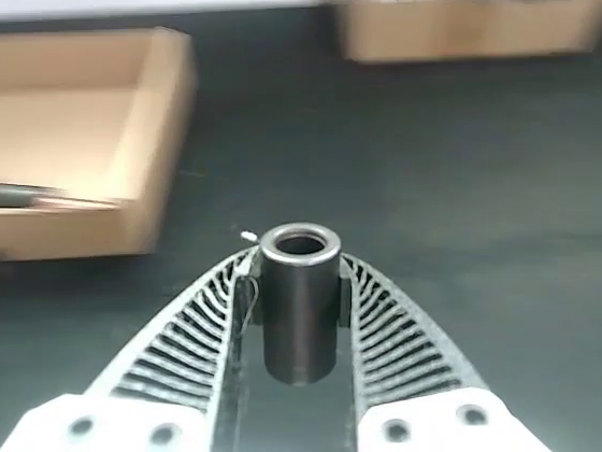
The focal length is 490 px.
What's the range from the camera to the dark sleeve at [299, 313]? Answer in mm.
roughly 119 millimeters

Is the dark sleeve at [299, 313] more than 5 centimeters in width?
no

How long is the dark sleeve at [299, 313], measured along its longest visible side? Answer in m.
roughly 0.042 meters

